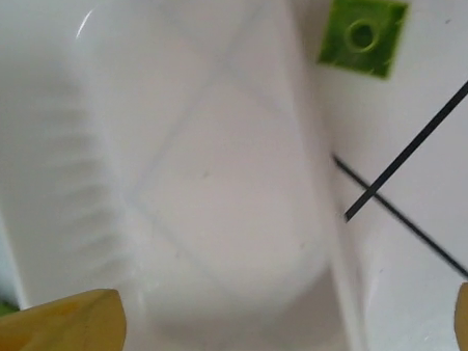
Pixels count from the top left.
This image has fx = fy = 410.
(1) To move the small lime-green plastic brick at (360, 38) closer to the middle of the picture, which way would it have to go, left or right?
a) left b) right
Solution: a) left
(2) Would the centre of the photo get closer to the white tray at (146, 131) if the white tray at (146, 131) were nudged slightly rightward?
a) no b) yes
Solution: b) yes
